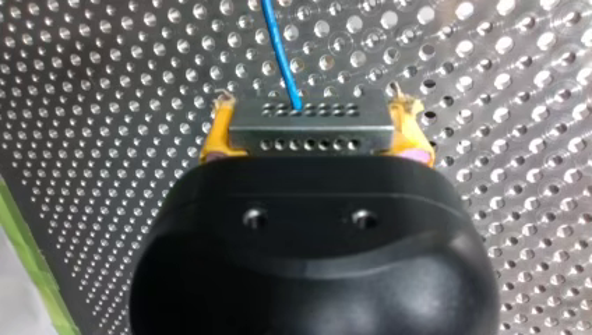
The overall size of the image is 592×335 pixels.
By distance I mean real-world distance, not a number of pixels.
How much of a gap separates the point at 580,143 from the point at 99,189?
14.92 inches

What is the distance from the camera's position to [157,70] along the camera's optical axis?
12.09 inches

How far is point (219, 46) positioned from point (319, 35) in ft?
0.23

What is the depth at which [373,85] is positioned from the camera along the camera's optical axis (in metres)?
0.26

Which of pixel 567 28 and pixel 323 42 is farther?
pixel 323 42

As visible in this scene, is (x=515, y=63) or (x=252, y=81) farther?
(x=252, y=81)

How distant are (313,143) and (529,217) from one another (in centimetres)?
21.1

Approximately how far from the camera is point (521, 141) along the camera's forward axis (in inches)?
9.79

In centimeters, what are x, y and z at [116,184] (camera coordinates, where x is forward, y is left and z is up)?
(38.4, 16.3, -1.2)

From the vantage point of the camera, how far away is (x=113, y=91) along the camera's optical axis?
0.33 meters

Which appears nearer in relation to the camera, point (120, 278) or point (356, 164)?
point (356, 164)

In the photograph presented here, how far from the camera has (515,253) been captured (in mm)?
286

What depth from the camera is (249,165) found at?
0.09 meters

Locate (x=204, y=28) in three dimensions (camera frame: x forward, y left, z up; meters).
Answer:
(0.279, 0.060, 0.095)

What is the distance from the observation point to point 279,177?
0.292 feet

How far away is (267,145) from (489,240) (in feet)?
0.74

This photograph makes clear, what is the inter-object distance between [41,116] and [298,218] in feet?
1.22

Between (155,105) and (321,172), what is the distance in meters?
0.27

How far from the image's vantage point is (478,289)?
0.07 m

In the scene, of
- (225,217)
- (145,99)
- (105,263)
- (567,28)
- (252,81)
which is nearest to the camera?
(225,217)

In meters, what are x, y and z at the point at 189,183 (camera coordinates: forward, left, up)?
(0.091, 0.023, -0.003)

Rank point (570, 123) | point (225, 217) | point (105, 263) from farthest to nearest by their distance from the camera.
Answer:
point (105, 263)
point (570, 123)
point (225, 217)

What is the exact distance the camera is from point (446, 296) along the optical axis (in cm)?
7.1
